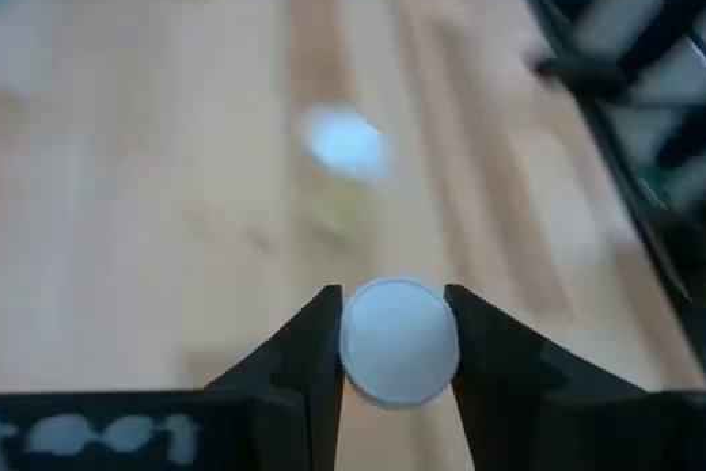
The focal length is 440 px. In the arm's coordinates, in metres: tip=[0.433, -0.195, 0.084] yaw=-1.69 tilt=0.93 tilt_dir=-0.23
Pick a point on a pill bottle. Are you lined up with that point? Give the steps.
Pill bottle: at (395, 342)
Where the gripper would land if lowered straight down: (399, 308)
Error right in the image ≈ -0.005 m
Error up in the image ≈ -0.015 m
Image right, in the arm's axes = (cos(yaw), sin(yaw)) = (cos(-1.69), sin(-1.69)) = (-0.119, -0.993)
Image up, in the arm's axes = (-sin(yaw), cos(yaw)) = (0.993, -0.119)
Move = error right · image right + error up · image up = -0.005 · (-0.119, -0.993) + (-0.015) · (0.993, -0.119) = (-0.014, 0.007) m
Goal = tip + move = (0.433, -0.195) + (-0.014, 0.007) = (0.419, -0.188) m
Length of the move = √((-0.014)² + 0.007²) = 0.016 m
Lined up (within 0.02 m)? 0.016 < 0.02, so yes
